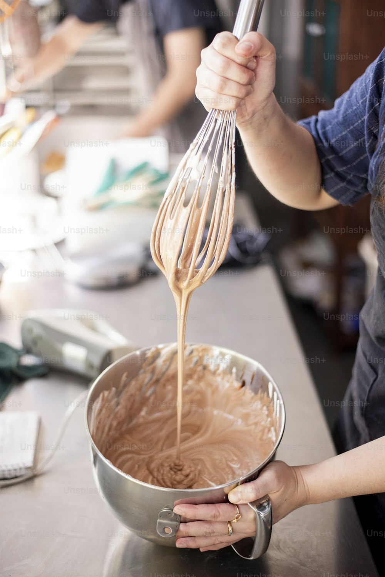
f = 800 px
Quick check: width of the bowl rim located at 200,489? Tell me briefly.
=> I'd put it at 21.8 centimeters.
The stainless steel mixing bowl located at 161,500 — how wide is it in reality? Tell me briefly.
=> Maybe 22.2 centimeters.
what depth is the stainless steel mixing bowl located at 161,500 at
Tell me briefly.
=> 84.6 centimeters, roughly.
